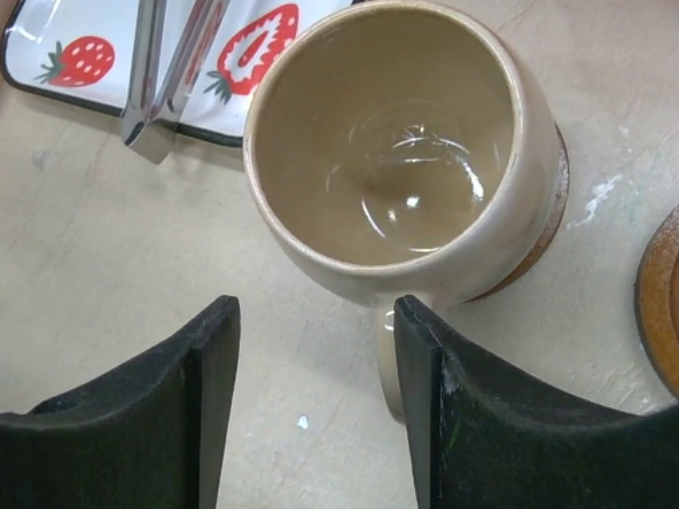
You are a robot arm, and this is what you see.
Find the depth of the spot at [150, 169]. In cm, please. 30.9 cm
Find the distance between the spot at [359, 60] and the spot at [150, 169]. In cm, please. 17.4 cm
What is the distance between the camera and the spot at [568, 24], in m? 0.244 m
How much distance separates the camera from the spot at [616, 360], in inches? 8.1 in
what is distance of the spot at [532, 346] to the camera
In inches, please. 8.6 in
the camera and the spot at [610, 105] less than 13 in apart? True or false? true
